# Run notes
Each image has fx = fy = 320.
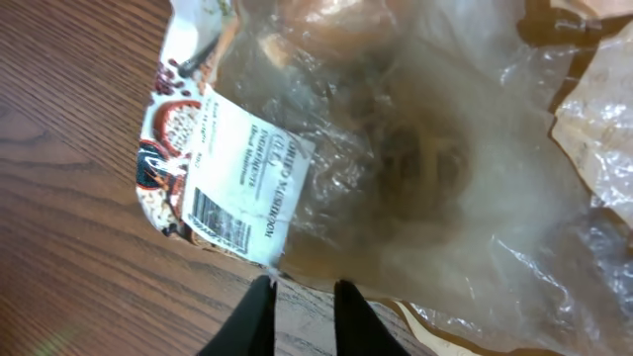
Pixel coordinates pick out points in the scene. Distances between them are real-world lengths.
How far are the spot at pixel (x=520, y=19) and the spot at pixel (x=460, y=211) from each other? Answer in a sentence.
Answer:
The spot at pixel (x=520, y=19) and the spot at pixel (x=460, y=211) sit about 2.5 inches from each other.
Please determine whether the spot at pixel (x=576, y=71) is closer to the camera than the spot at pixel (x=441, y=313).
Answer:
Yes.
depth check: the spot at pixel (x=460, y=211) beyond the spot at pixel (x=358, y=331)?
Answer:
Yes.
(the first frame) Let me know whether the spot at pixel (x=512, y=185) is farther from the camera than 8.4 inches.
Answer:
No.
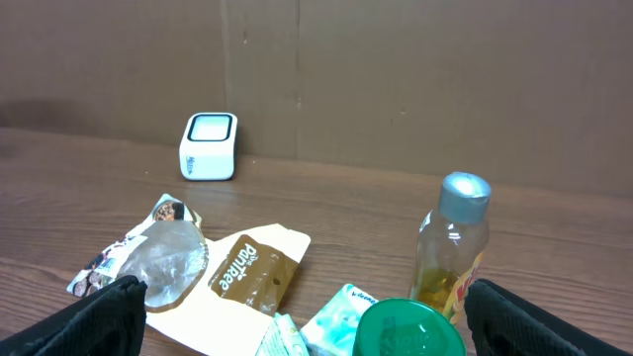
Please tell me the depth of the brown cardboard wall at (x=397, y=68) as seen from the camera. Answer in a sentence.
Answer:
The distance between the lens and the brown cardboard wall at (x=397, y=68) is 21.5 inches.
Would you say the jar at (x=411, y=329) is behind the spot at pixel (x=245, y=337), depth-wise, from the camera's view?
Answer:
No.
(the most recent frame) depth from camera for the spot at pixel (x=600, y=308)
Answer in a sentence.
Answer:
The z-distance from the camera to the spot at pixel (x=600, y=308) is 12.9 inches.
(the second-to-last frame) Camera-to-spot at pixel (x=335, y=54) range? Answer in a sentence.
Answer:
The photo places the spot at pixel (x=335, y=54) at a depth of 4.4 inches.
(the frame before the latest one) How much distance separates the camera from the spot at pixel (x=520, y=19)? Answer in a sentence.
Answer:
Relative to the camera, the spot at pixel (x=520, y=19) sits at a depth of 3.8 inches.
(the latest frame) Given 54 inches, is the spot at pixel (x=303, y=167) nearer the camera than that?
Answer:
Yes.
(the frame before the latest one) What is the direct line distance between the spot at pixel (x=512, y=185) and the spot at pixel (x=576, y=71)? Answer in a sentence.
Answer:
The distance separating the spot at pixel (x=512, y=185) and the spot at pixel (x=576, y=71) is roughly 1.5 inches.
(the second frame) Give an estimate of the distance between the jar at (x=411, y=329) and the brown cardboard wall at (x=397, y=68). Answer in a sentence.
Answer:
The distance separating the jar at (x=411, y=329) and the brown cardboard wall at (x=397, y=68) is roughly 17.8 inches.
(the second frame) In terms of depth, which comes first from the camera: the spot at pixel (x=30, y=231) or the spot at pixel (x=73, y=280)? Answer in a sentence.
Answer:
Comparing the spot at pixel (x=30, y=231) with the spot at pixel (x=73, y=280), the nearer to the camera is the spot at pixel (x=73, y=280).
